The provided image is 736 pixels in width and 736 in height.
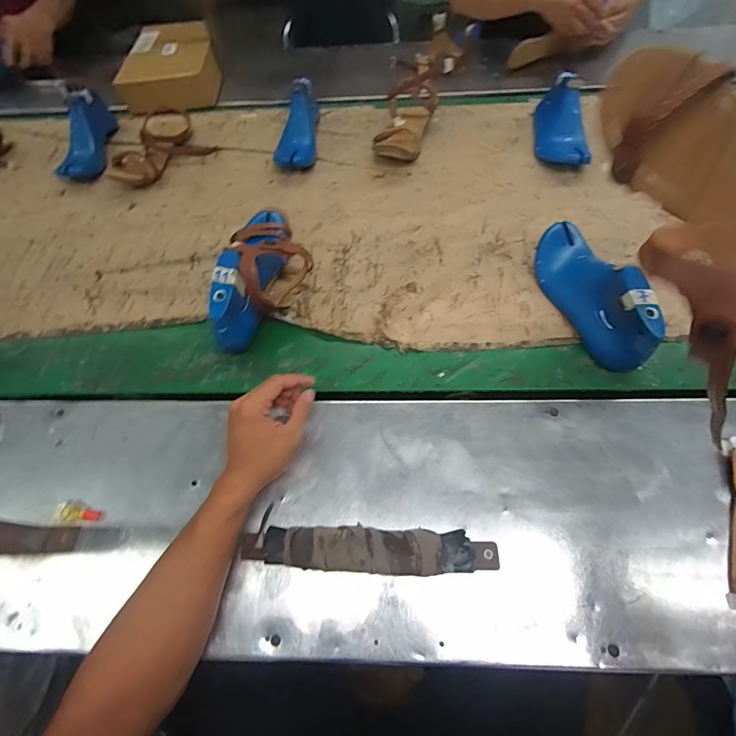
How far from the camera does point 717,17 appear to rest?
3.934ft

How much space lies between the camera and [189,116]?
88.4 cm

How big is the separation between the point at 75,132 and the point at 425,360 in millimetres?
914

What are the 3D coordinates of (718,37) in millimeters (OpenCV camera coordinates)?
(1133, -1066, 1222)

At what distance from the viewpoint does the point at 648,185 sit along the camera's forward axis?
361 millimetres

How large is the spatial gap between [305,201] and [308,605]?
2.241ft

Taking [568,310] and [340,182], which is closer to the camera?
[568,310]

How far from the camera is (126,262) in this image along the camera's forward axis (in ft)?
2.30

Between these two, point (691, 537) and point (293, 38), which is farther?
point (293, 38)

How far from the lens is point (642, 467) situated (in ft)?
1.54

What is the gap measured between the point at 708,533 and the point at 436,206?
63.2 centimetres

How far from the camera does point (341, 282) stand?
0.64 meters

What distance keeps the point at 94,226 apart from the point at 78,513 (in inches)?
22.05

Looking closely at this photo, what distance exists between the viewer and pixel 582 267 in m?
0.55

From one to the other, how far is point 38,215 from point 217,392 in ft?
2.03

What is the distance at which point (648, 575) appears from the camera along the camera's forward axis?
0.41 m

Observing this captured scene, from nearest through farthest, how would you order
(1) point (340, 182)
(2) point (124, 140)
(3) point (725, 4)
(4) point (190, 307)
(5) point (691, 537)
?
(5) point (691, 537)
(4) point (190, 307)
(1) point (340, 182)
(2) point (124, 140)
(3) point (725, 4)

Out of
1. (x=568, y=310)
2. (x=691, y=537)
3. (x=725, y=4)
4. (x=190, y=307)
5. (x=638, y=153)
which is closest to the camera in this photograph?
(x=638, y=153)

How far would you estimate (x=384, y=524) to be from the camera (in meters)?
0.45

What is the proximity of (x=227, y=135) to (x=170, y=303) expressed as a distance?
47.9 centimetres

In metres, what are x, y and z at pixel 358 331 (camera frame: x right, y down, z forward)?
(-0.015, -0.056, 0.583)

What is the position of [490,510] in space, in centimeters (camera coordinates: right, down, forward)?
(14.7, 17.1, 45.0)
